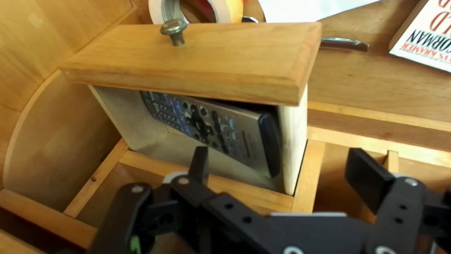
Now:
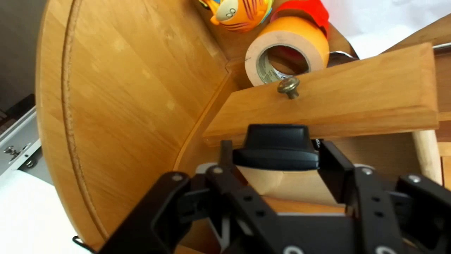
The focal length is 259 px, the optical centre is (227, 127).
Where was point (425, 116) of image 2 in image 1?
[289, 91]
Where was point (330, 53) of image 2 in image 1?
[243, 17]
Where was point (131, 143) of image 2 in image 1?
out of view
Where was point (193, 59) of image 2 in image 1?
out of view
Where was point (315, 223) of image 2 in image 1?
on the gripper
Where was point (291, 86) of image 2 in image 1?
[176, 29]
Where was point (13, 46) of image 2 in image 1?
out of view
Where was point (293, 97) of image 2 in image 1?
[177, 44]
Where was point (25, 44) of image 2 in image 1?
out of view
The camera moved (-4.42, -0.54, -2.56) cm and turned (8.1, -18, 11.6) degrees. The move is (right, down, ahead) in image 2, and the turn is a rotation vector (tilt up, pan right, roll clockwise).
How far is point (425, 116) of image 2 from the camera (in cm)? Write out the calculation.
Same point in image 1: (289, 91)
Lens distortion: small
Corrected for the turn = (289, 91) rotated by (-8.1, 18, -11.6) degrees = (377, 104)
Shift in x = 377 - 425 = -48 px
Pixels from centre = 377 - 227 = 150 px
Depth = (focal length * move right - pixels from centre * move ahead) / shift = (259 * (-4.42) - 150 * (-2.56)) / (-48) = (-1144.78 - (-384)) / (-48) = -760.78 / (-48) = 15.8 cm
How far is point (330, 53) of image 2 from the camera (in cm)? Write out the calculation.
Same point in image 1: (243, 17)
Lens distortion: small
Corrected for the turn = (243, 17) rotated by (-8.1, 18, -11.6) degrees = (306, 44)
Shift in x = 306 - 330 = -24 px
Pixels from centre = 306 - 227 = 79 px
Depth = (focal length * move right - pixels from centre * move ahead) / shift = (259 * (-4.42) - 79 * (-2.56)) / (-24) = (-1144.78 - (-202.24)) / (-24) = -942.54 / (-24) = 39.3 cm
